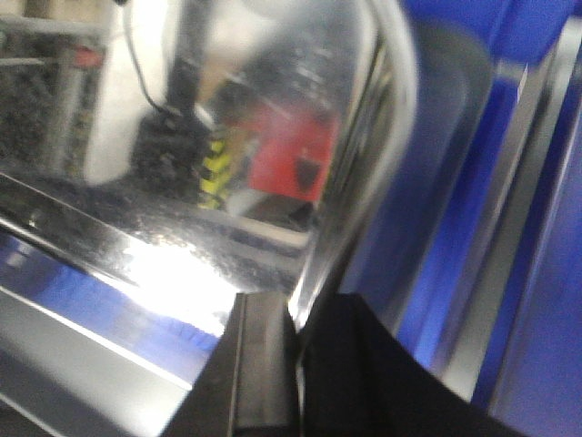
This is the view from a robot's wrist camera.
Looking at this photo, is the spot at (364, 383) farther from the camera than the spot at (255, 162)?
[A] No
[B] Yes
[A] No
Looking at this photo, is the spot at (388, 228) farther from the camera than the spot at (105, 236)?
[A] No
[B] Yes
[B] Yes
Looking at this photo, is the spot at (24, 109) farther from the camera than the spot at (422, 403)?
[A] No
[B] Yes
[B] Yes
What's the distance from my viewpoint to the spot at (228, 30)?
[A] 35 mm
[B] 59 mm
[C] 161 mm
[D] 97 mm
[C] 161 mm
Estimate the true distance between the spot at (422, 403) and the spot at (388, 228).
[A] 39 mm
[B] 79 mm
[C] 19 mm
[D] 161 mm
[D] 161 mm
